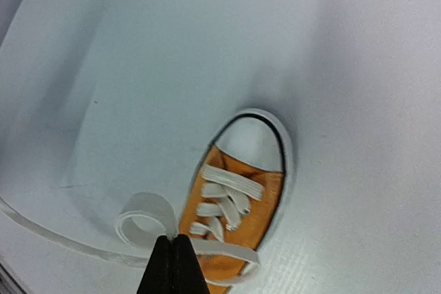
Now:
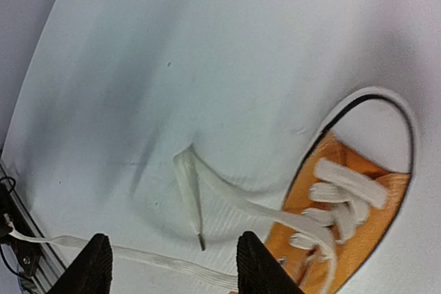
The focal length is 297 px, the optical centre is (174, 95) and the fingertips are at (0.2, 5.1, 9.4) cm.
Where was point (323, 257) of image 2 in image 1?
[216, 241]
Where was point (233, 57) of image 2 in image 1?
[146, 93]
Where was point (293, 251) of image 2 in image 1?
[193, 236]
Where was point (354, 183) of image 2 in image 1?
[232, 181]
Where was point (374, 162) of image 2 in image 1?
[250, 164]
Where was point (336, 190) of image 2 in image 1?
[220, 188]
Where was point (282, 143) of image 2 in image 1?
[186, 158]
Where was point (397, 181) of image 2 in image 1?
[272, 178]
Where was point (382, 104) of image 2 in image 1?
[255, 121]
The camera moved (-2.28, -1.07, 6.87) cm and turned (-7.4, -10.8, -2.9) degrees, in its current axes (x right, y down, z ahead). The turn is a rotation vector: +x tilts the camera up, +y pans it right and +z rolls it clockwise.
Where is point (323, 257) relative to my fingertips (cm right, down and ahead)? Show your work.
Same point in image 1: (216, 241)
Lens distortion: too large to triangulate
Estimated depth ≈ 14.9 cm
Right of the camera ≈ 9.2 cm
Down from the camera ≈ 10.0 cm
Offset = (right, down, depth) − fingertips = (9.2, 10.0, 14.9) − (0.2, 5.1, 9.4) = (9.0, 4.9, 5.5) cm
If I closed now, would that point be between the fingertips? no
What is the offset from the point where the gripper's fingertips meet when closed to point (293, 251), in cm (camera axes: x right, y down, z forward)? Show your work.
Same point in image 1: (193, 236)
Lens distortion: too large to triangulate
Estimated depth ≈ 16.3 cm
Right of the camera ≈ 7.6 cm
Down from the camera ≈ 10.0 cm
Offset = (right, down, depth) − fingertips = (7.6, 10.0, 16.3) − (0.2, 5.1, 9.4) = (7.4, 4.9, 6.9) cm
If I closed now, would that point be between the fingertips? no
